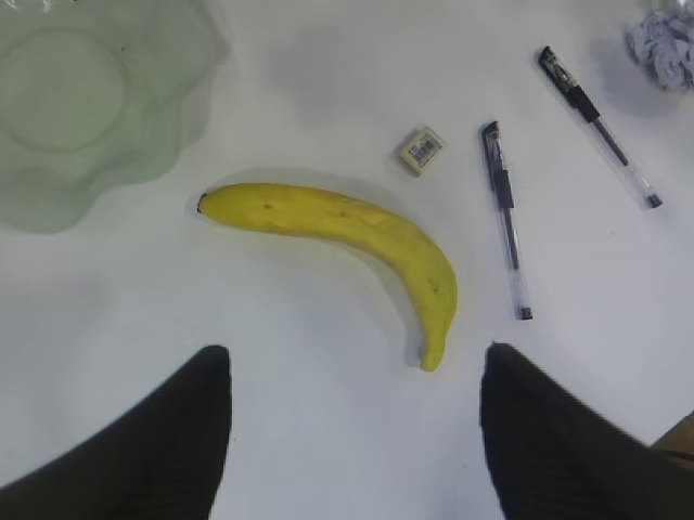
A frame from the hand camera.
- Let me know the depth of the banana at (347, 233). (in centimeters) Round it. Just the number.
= 35
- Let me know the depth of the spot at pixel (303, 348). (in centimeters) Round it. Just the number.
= 37
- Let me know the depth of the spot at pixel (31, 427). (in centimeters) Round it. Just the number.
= 34
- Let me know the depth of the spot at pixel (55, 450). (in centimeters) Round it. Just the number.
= 34
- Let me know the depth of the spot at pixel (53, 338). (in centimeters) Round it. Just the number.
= 35
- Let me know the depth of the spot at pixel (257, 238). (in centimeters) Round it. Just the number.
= 37
